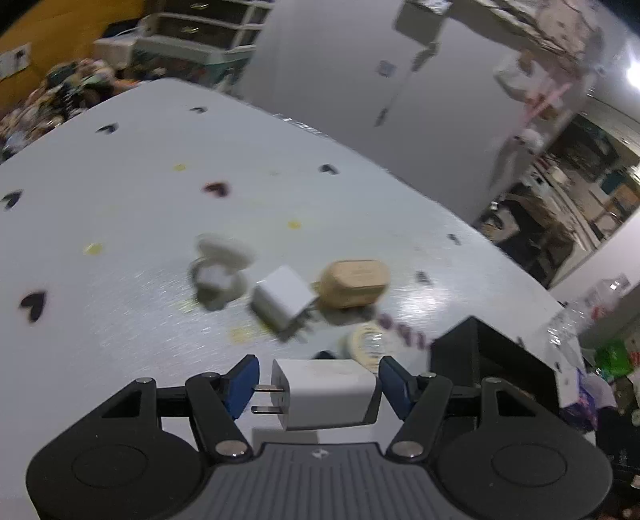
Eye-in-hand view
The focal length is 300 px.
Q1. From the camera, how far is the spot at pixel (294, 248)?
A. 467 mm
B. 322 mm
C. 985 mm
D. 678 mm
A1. B

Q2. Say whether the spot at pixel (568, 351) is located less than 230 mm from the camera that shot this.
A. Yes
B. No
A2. B

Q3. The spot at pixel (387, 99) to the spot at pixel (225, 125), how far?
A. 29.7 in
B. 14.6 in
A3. A

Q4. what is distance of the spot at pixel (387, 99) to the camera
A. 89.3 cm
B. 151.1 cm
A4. A

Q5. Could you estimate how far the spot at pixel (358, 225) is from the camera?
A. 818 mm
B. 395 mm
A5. B

